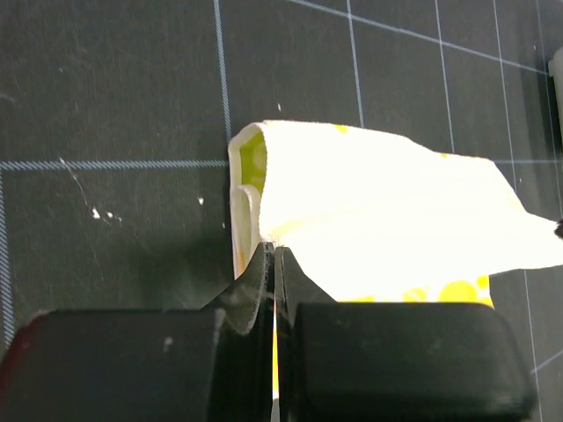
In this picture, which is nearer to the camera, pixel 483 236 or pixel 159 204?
pixel 159 204

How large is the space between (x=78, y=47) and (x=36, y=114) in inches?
1.48

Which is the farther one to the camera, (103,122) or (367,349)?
(103,122)

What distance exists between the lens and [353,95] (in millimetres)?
245

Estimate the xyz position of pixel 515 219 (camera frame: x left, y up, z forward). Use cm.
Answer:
(-15.9, -0.4, 23.3)

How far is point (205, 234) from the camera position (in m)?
0.182

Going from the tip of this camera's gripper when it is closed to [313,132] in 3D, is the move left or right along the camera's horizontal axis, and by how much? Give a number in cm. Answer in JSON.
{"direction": "right", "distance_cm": 2.0}

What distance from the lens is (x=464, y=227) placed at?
0.210m

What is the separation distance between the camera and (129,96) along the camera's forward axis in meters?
0.167

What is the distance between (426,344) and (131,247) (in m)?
0.156

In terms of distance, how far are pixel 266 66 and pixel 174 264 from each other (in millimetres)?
128

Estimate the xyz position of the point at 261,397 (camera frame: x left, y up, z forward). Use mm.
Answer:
(4, -37, 69)

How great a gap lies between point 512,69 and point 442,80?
13.5cm

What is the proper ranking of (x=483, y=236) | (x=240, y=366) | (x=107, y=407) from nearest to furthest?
1. (x=107, y=407)
2. (x=240, y=366)
3. (x=483, y=236)

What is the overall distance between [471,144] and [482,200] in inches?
3.52

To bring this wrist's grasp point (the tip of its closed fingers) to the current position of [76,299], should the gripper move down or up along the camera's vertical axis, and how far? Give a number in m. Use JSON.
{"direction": "down", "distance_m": 0.020}

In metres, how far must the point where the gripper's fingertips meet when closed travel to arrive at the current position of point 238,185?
0.054

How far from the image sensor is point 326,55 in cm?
23.5

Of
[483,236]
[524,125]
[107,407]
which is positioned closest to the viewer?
[107,407]

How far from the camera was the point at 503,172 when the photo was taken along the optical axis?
346 millimetres

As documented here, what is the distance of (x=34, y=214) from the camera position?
0.144 m

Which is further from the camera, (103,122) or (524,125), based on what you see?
(524,125)

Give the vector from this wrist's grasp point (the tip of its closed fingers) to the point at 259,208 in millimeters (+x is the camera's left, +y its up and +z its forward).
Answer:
(7, 20, 12)

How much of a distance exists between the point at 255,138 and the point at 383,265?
0.309ft

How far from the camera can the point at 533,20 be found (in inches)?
16.01

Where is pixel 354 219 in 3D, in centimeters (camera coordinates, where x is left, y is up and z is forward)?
(-3.7, -0.3, 17.9)

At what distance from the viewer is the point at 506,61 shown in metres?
0.366
